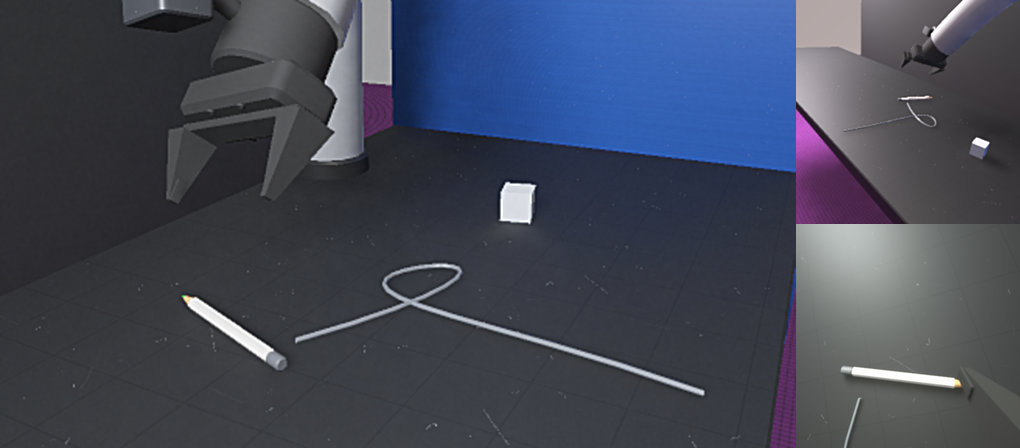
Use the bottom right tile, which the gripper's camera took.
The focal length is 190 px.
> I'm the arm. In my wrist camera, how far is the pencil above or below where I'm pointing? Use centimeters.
down: 5.9 centimeters
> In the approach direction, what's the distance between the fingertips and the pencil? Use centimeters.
approx. 6.1 centimeters
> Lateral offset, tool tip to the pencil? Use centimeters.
right: 2.9 centimeters
